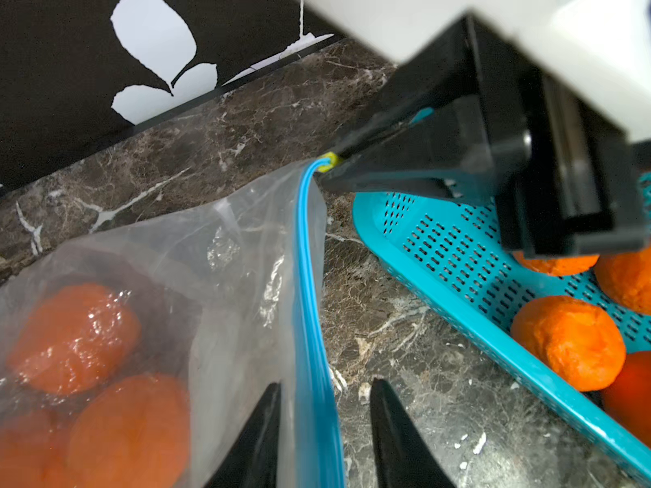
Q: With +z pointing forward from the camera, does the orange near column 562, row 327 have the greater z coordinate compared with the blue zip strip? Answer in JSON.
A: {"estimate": "yes"}
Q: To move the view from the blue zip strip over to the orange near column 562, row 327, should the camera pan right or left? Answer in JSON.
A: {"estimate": "right"}
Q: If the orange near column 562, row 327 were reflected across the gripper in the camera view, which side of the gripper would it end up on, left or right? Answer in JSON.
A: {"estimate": "left"}
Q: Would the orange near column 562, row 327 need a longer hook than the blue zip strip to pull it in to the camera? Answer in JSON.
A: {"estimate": "yes"}
